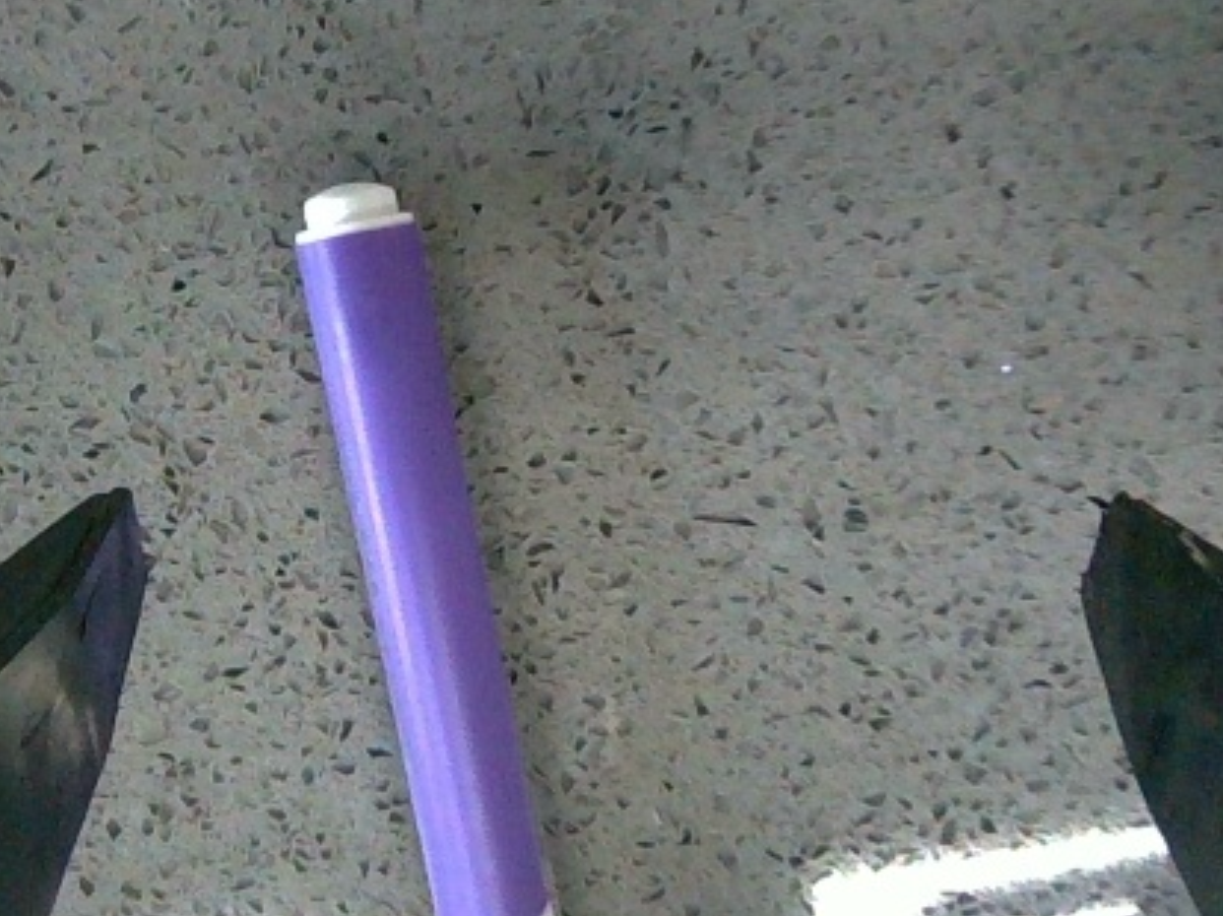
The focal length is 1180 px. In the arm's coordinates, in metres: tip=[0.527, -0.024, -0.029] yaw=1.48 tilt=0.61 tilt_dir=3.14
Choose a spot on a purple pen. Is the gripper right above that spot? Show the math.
Purple pen: at (358, 246)
Spot straight below the gripper: (578, 491)
Gap right in the picture ≈ -0.028 m
Gap up in the picture ≈ 0.030 m
Picture right, in the arm's axes = (cos(yaw), sin(yaw)) = (cos(1.48), sin(1.48)) = (0.091, 0.996)
Picture up, in the arm's axes = (-sin(yaw), cos(yaw)) = (-0.996, 0.091)
Move = gap right × picture right + gap up × picture up = -0.028 × (0.091, 0.996) + 0.030 × (-0.996, 0.091) = (-0.032, -0.025) m
New position = tip + move = (0.527, -0.024) + (-0.032, -0.025) = (0.495, -0.049) m
Distance to move = √((-0.032)² + (-0.025)²) = 0.041 m
Lined up (within 0.02 m)? 0.041 ≥ 0.02, so no
